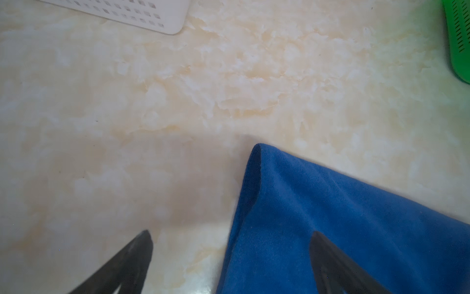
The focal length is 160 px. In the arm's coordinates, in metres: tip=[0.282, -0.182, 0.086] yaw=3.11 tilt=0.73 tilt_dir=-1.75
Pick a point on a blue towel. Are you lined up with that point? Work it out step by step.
Blue towel: pixel (407, 243)
Where the gripper would land if it went straight down: (217, 219)
Error right in the image ≈ 0.214 m
Error up in the image ≈ -0.027 m
Image right, in the arm's axes = (cos(yaw), sin(yaw)) = (cos(3.11), sin(3.11)) = (-1.000, 0.032)
Image up, in the arm's axes = (-sin(yaw), cos(yaw)) = (-0.032, -1.000)
Move = error right × image right + error up × image up = 0.214 × (-1.000, 0.032) + (-0.027) × (-0.032, -1.000) = (-0.213, 0.034) m
Target = tip + move = (0.282, -0.182) + (-0.213, 0.034) = (0.069, -0.148) m
Length of the move = √((-0.213)² + 0.034²) = 0.216 m
Lined up (within 0.02 m)? 0.216 ≥ 0.02, so no
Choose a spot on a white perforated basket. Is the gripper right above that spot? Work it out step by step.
White perforated basket: pixel (160, 15)
Where the gripper would land if it went straight down: (217, 219)
Error right in the image ≈ -0.075 m
Error up in the image ≈ 0.226 m
Image right, in the arm's axes = (cos(yaw), sin(yaw)) = (cos(3.11), sin(3.11)) = (-1.000, 0.032)
Image up, in the arm's axes = (-sin(yaw), cos(yaw)) = (-0.032, -1.000)
Move = error right × image right + error up × image up = -0.075 × (-1.000, 0.032) + 0.226 × (-0.032, -1.000) = (0.068, -0.228) m
Target = tip + move = (0.282, -0.182) + (0.068, -0.228) = (0.350, -0.410) m
Length of the move = √(0.068² + (-0.228)²) = 0.238 m
Lined up (within 0.02 m)? 0.238 ≥ 0.02, so no
